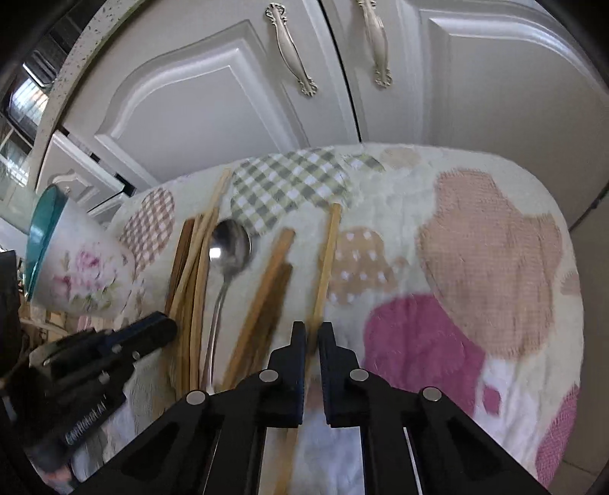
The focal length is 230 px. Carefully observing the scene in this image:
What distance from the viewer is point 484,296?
10.5 cm

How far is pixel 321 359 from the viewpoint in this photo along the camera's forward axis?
0.307 ft

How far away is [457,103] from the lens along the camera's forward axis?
0.504 ft

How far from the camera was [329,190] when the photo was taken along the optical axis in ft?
0.524

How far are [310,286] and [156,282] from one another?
15.2 centimetres

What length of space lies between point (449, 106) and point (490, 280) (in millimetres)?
184

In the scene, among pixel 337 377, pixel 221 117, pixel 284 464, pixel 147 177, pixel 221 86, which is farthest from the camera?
pixel 147 177

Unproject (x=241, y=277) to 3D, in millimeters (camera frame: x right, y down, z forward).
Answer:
(-45, 5, 159)

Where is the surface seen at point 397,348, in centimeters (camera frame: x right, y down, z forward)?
(4.8, 4.1, 11.3)

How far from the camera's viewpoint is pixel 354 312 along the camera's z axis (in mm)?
127

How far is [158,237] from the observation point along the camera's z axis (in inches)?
8.33

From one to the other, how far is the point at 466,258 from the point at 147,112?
372 millimetres

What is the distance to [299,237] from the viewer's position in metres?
0.155

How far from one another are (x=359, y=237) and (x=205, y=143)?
25.7cm

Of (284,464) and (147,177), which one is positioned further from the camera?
(147,177)

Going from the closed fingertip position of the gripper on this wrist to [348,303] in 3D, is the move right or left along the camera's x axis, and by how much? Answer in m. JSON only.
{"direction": "right", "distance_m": 0.022}

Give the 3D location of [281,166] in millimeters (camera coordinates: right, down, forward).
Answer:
(-22, -87, 184)

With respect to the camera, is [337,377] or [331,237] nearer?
[337,377]

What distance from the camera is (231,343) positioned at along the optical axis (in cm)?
14.3

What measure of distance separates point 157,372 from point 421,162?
0.873 ft

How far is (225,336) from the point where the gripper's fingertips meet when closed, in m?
0.059

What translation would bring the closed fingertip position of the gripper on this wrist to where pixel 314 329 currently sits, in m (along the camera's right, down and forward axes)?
(0.003, -0.003, 0.000)

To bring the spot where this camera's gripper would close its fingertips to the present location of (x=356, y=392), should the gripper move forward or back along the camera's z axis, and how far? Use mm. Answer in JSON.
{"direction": "back", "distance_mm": 55}

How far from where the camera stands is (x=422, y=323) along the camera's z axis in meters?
0.113

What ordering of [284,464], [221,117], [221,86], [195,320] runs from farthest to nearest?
[221,117], [221,86], [195,320], [284,464]

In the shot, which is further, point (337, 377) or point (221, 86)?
point (221, 86)

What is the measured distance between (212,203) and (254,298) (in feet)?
0.355
